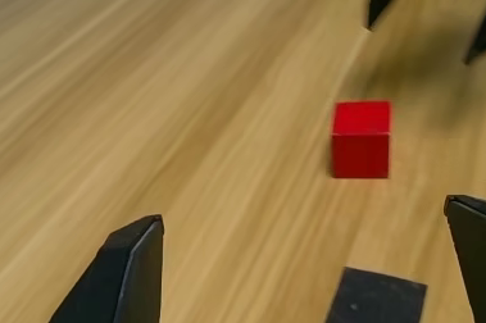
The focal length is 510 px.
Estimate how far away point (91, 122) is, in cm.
47.2
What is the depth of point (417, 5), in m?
0.544
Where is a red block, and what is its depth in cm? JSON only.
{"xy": [362, 128], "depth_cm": 34.1}
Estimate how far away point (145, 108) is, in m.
0.476
